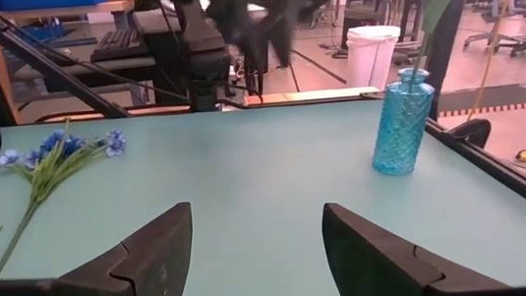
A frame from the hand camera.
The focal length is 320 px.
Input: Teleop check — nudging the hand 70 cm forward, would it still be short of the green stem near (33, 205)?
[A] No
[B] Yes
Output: A
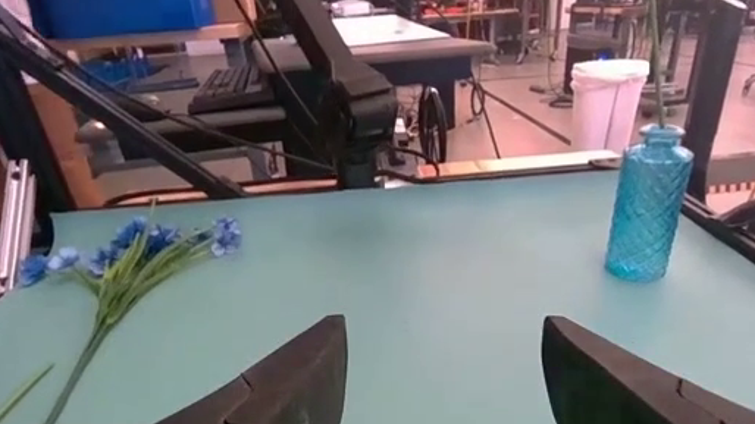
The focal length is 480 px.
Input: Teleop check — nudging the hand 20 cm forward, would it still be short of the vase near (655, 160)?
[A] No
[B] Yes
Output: B
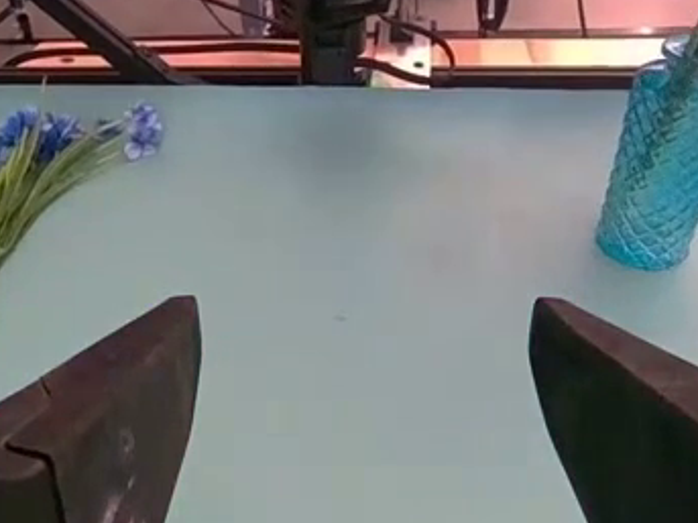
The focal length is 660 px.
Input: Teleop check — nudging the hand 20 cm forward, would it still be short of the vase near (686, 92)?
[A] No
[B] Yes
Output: B
